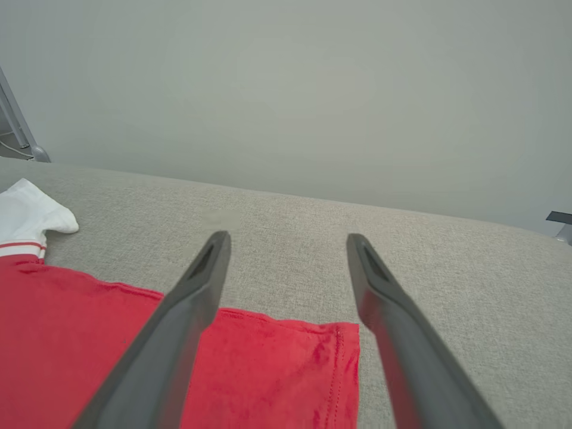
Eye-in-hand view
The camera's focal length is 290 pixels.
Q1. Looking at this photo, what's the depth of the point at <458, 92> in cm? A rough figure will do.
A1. 43

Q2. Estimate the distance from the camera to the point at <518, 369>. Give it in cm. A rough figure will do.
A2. 21

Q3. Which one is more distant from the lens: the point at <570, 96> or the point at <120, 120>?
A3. point at <120, 120>

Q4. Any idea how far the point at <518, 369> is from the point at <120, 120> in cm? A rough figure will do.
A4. 72

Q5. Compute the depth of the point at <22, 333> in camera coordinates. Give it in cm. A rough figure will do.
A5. 20

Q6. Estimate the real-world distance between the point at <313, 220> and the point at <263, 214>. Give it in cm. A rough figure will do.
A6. 6

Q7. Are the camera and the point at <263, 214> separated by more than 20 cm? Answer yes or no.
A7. yes

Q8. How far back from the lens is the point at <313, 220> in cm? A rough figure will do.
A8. 34

